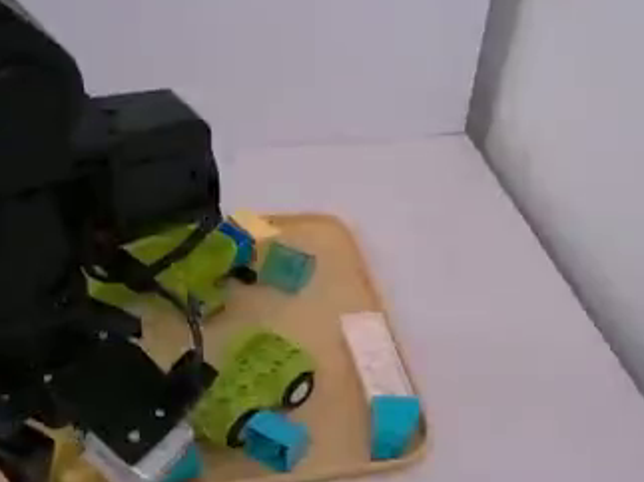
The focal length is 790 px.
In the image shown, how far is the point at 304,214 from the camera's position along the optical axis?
27.08 inches

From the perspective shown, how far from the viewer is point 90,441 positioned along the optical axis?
38.0cm

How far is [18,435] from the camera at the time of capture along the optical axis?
37.8 centimetres

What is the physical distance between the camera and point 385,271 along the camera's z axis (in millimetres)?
651

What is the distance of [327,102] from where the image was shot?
779 millimetres

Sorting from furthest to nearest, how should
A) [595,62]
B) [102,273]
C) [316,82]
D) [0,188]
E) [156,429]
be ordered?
[316,82] > [595,62] > [102,273] > [156,429] > [0,188]

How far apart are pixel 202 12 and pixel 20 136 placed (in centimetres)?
41.8

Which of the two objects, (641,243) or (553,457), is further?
(641,243)

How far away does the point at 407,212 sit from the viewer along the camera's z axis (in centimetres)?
71.9

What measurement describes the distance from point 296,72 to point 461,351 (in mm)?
322

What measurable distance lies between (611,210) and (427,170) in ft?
0.66

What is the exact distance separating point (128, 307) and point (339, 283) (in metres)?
0.17

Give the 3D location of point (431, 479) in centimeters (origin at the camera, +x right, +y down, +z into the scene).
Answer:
(6.9, 15.1, 49.0)

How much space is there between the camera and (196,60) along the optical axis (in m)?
0.72

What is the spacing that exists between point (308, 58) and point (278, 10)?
55mm

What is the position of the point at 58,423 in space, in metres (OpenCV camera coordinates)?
(-0.133, 0.092, 0.387)

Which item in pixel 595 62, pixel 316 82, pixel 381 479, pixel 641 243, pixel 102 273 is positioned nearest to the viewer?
pixel 102 273

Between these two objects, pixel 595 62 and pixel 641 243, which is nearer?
pixel 641 243

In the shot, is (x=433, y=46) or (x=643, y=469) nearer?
(x=643, y=469)

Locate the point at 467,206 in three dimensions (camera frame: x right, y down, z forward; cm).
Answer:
(13.5, -3.2, 73.4)

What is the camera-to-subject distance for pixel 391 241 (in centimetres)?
68.4

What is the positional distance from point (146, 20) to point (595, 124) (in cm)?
39.0

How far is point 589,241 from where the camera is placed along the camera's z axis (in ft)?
2.18
